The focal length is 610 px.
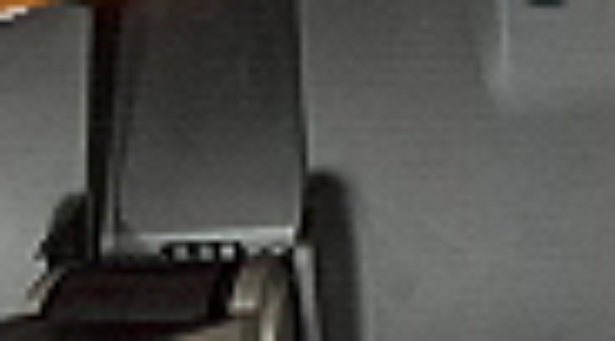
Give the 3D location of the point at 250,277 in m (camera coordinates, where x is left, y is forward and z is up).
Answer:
(0.034, 0.355, -0.062)

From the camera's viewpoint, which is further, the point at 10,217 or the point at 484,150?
the point at 10,217

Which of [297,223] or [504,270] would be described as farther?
[297,223]

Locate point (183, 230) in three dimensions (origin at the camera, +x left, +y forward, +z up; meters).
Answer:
(0.101, 0.486, -0.049)

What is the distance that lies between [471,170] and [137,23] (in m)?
0.33

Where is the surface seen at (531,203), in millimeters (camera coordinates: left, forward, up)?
(-138, 391, -20)

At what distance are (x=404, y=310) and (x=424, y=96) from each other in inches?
5.58

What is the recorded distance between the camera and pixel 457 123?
0.41 m

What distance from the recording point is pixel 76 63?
504mm

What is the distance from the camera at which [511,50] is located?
15.93 inches

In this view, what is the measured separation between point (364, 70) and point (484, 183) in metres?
0.11

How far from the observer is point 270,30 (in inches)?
19.52

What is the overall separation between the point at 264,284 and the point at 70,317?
0.11 metres

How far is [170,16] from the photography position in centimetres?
53.5

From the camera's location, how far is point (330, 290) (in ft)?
1.28

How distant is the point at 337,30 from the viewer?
1.436 feet

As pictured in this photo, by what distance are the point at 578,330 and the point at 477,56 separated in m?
0.18

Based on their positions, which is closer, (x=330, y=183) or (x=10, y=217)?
(x=330, y=183)

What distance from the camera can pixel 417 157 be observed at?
41.1 cm

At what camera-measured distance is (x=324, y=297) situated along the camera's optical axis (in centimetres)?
38.6

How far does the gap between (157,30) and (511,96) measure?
0.31 metres
